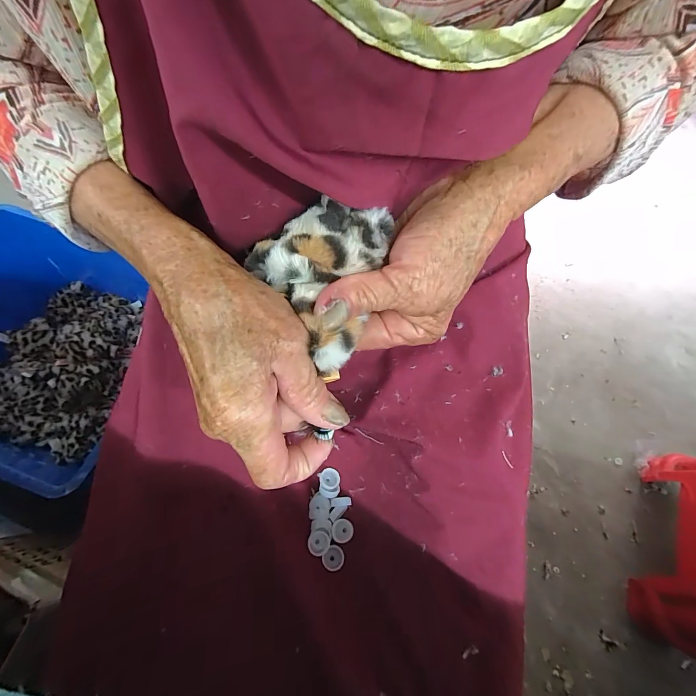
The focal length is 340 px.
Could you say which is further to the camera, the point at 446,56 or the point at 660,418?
the point at 660,418

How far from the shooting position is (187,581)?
0.241 meters

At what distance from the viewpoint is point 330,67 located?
104 mm

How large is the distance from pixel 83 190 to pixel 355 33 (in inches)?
6.81

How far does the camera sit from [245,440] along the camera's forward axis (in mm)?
152

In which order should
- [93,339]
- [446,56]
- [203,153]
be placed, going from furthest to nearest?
[93,339] > [203,153] > [446,56]

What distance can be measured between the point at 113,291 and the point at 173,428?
0.922m

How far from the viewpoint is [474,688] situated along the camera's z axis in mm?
211

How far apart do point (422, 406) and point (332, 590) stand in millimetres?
152

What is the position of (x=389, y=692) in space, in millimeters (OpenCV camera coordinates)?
(27, 222, 220)

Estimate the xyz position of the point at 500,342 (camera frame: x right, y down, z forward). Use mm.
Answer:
(121, -5, 269)

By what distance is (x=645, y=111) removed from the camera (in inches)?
7.18

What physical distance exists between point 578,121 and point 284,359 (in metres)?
0.194

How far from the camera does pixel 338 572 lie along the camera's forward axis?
259mm

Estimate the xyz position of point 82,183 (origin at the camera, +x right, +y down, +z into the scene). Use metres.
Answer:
(-0.144, -0.089, 0.185)

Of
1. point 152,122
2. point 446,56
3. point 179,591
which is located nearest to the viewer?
point 446,56

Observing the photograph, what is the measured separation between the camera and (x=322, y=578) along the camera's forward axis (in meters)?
0.254

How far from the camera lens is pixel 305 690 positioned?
21.7 cm

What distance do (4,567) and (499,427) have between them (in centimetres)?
62.5

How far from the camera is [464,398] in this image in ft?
0.851

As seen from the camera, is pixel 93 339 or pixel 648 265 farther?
pixel 648 265

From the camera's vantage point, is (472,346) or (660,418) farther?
(660,418)

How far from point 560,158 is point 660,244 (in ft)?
4.923
